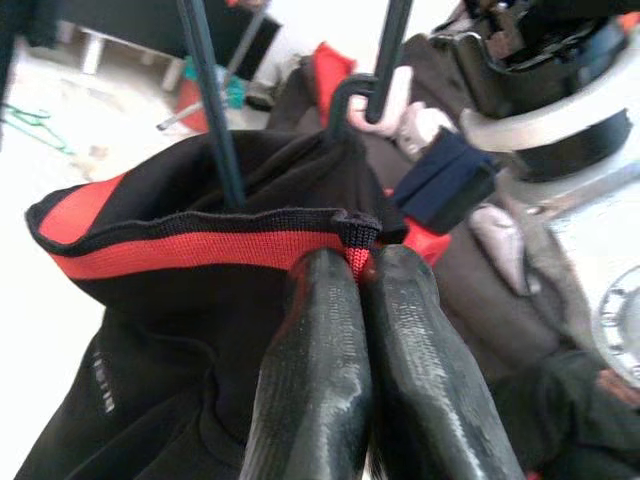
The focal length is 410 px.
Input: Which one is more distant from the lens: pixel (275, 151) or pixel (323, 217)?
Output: Pixel (275, 151).
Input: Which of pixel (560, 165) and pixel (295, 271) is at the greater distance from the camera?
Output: Pixel (560, 165).
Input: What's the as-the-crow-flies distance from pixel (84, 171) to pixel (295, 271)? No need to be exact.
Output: 1204 millimeters.
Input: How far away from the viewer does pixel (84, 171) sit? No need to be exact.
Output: 1085 millimeters.
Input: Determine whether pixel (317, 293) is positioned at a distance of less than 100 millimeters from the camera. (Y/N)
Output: Y.
